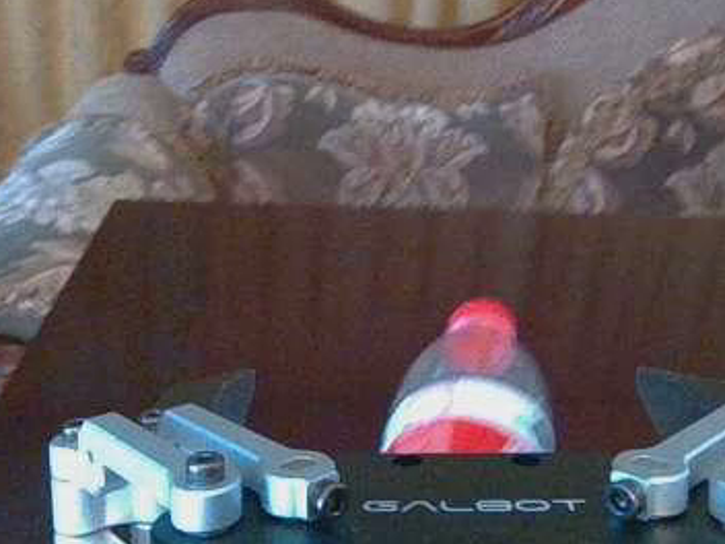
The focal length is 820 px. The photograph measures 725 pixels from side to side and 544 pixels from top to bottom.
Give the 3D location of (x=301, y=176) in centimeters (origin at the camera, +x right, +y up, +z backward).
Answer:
(-10.8, 17.4, -146.0)

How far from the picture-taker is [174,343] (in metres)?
0.447

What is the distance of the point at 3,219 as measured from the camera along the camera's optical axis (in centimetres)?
104.0

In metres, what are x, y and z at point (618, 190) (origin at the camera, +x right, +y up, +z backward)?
(0.486, 0.154, -1.504)

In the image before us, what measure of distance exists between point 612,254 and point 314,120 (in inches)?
38.82

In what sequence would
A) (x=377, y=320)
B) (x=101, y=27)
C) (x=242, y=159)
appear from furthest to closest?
1. (x=101, y=27)
2. (x=242, y=159)
3. (x=377, y=320)

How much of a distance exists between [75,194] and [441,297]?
0.766 meters

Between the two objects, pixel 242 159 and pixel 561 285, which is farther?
pixel 242 159

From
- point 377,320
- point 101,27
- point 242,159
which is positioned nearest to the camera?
point 377,320

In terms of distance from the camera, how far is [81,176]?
1.175 m

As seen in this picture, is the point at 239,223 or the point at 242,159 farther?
the point at 242,159

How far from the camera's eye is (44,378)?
1.380 feet

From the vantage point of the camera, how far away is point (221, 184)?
57.03 inches

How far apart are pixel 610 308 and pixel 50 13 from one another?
2.048 metres

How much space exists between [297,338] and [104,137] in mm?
979

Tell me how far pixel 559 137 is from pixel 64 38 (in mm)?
1374

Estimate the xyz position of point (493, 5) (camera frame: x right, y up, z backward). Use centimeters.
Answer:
(35.5, 72.4, -212.8)

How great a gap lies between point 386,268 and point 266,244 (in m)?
0.083

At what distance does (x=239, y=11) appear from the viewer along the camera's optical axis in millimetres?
1615

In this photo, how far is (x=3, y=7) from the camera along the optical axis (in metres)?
2.103

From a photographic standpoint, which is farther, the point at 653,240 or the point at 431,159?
the point at 431,159

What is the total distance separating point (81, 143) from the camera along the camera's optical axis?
129.5 cm

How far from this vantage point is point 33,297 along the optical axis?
901 mm
